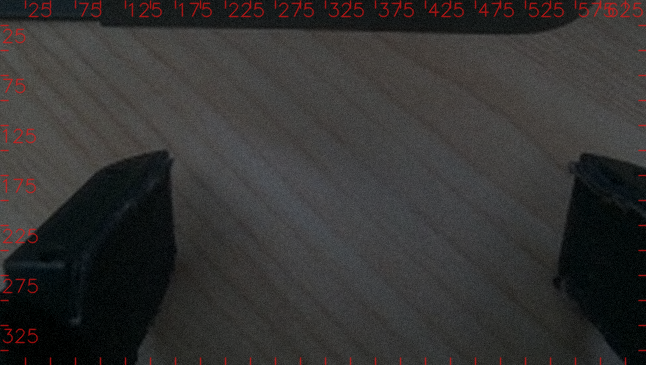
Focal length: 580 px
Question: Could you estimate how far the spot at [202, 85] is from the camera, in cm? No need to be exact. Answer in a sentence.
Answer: In this image, the depth of the spot at [202, 85] is roughly 12 cm.

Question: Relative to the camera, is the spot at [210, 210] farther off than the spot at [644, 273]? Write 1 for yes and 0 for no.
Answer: 1

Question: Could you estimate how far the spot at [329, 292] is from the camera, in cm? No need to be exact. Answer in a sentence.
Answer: The camera sees the spot at [329, 292] at a depth of 10 cm.

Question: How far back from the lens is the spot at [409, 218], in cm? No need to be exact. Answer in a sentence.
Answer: The spot at [409, 218] has a depth from the camera of 11 cm.

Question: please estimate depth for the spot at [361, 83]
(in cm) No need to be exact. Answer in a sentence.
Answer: Looking through the camera, the spot at [361, 83] is about 12 cm away.

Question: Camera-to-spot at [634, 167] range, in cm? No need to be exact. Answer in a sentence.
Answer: The picture puts the spot at [634, 167] at a depth of 8 cm.

